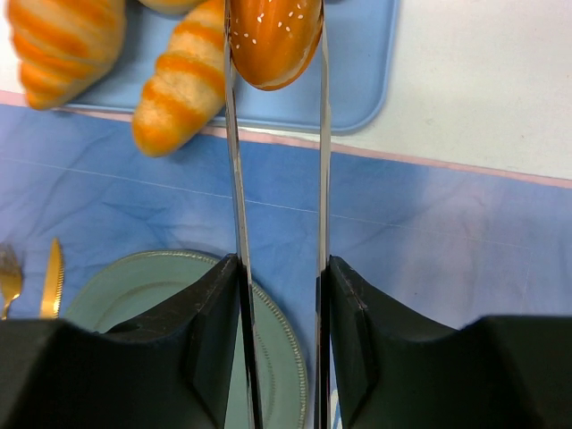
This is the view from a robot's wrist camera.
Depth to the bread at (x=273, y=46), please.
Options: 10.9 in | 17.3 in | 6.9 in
6.9 in
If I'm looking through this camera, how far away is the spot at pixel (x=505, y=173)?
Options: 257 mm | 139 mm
257 mm
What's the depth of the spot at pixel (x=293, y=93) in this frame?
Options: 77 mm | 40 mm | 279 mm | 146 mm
279 mm
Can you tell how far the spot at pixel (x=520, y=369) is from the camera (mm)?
30 mm.
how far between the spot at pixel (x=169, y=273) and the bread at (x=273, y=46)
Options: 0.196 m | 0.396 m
0.196 m
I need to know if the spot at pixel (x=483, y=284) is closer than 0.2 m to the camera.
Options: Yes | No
No
